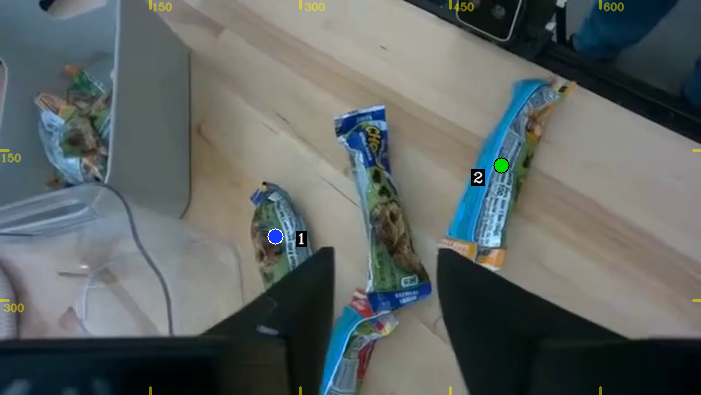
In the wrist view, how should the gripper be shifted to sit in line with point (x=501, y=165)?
7.7 centimetres right / 0.4 centimetres up

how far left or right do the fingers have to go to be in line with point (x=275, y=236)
6.3 centimetres left

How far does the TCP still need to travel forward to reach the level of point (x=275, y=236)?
about 12.0 centimetres

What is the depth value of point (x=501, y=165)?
about 20.9 centimetres

